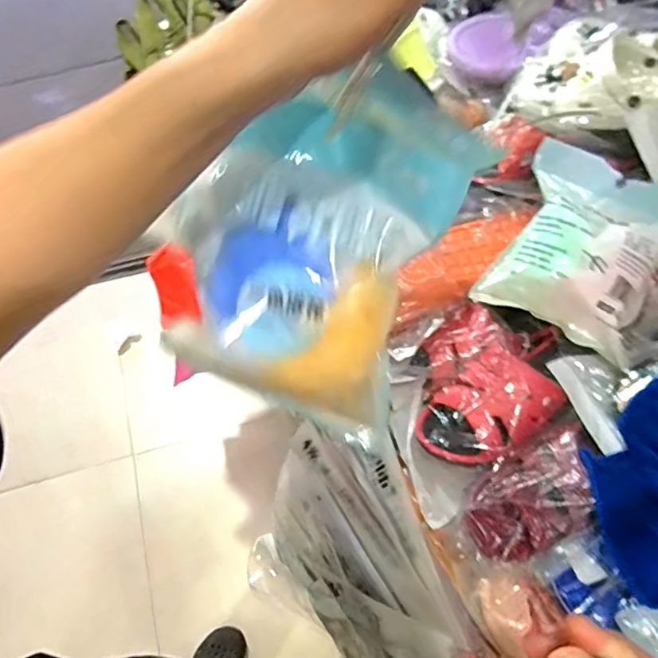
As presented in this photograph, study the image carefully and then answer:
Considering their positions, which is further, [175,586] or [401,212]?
[175,586]

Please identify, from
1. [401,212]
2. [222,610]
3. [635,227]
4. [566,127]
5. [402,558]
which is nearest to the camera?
[401,212]

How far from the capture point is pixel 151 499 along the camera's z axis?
55.07 inches

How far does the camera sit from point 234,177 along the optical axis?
36.0 centimetres

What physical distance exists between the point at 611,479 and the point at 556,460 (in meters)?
0.049

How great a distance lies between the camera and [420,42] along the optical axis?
0.800 meters

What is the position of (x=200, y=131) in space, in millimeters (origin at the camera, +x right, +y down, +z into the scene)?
(-60, -93, 261)

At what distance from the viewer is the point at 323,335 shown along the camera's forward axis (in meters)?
0.356

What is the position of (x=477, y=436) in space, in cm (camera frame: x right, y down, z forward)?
(14.7, 10.7, 54.9)

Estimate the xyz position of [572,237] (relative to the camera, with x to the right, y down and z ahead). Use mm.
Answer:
(248, -93, 564)

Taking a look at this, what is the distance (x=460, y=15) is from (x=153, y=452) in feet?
3.913

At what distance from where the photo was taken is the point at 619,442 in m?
0.543

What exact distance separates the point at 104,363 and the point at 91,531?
430 mm

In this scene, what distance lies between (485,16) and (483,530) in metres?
0.712

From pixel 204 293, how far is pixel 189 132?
0.463 feet

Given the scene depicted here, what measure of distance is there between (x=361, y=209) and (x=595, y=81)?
1.725ft

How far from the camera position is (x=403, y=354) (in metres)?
0.605

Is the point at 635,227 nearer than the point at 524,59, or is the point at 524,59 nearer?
the point at 635,227

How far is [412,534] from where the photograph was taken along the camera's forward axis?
1.276 feet

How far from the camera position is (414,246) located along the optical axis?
34.3cm

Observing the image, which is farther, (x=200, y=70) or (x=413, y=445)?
(x=413, y=445)

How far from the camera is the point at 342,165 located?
34.5 cm

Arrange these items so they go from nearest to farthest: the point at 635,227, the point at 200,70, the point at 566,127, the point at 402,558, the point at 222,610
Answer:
the point at 200,70 → the point at 402,558 → the point at 635,227 → the point at 566,127 → the point at 222,610
